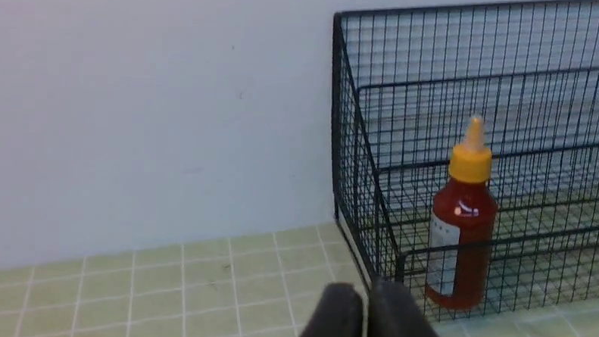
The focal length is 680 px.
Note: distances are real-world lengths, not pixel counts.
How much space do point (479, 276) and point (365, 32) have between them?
251mm

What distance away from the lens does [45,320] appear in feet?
2.08

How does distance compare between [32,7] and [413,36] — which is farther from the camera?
[413,36]

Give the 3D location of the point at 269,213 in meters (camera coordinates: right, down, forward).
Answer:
(-0.032, 0.048, 0.732)

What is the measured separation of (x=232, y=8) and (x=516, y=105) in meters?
0.32

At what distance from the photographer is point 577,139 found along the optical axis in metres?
0.75

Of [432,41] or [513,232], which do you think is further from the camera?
[513,232]

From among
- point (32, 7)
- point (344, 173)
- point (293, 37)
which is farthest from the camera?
point (344, 173)

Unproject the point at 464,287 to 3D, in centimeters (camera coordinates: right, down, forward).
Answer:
(13.4, 9.7, 54.8)

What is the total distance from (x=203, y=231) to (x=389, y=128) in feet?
0.73

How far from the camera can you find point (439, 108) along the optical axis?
70.5 cm

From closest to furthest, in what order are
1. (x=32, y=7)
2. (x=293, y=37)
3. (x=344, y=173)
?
1. (x=32, y=7)
2. (x=293, y=37)
3. (x=344, y=173)

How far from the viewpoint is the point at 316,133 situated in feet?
2.28

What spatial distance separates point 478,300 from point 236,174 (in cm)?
27.4

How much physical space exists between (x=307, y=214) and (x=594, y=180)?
34.9 centimetres

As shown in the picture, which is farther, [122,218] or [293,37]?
[122,218]

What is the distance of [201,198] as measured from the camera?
27.91 inches

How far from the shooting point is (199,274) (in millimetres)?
679

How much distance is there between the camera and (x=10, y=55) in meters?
0.60

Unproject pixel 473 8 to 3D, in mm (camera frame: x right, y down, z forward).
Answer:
(168, -155, 650)

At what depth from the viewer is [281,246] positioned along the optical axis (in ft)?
2.34

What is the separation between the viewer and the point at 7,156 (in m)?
0.65

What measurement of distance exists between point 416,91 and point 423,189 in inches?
4.85
